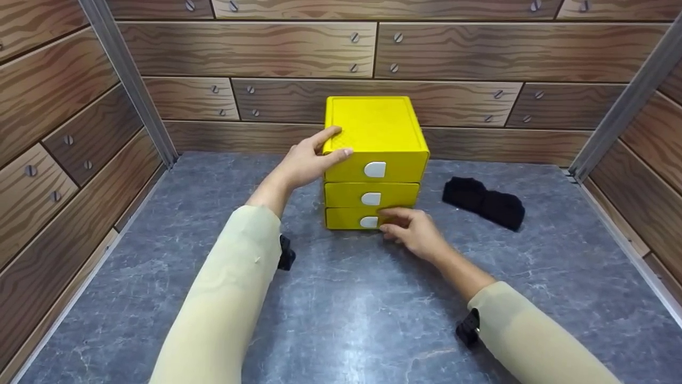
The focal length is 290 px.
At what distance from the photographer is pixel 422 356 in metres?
0.475

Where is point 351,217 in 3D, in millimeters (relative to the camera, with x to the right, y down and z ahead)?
(46, 69, 624)

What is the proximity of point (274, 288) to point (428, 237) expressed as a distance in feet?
1.012

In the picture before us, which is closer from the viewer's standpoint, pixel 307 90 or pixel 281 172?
pixel 281 172

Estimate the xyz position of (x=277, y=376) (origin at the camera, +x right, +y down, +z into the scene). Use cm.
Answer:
(-8.3, 30.1, 45.8)

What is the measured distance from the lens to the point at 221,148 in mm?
868

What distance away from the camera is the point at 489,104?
720mm

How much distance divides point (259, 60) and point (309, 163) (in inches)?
14.41

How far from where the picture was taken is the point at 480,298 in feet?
1.424

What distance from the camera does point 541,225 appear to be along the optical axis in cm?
66.5

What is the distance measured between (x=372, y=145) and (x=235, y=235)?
0.283m

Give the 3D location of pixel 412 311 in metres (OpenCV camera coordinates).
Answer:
(0.149, 0.230, 0.528)

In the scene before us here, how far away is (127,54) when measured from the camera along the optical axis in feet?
2.254

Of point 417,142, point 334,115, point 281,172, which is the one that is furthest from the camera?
point 334,115

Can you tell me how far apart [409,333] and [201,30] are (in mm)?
748

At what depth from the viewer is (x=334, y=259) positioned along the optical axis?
607mm

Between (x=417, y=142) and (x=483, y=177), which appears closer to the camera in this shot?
(x=417, y=142)

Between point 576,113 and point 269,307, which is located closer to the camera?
point 269,307

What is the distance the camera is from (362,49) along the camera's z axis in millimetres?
652

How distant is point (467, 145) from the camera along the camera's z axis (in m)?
0.801

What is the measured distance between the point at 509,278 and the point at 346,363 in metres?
0.361

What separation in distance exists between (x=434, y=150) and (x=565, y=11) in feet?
1.272

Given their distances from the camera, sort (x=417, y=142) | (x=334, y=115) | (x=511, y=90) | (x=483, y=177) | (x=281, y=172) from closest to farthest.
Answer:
(x=281, y=172), (x=417, y=142), (x=334, y=115), (x=511, y=90), (x=483, y=177)
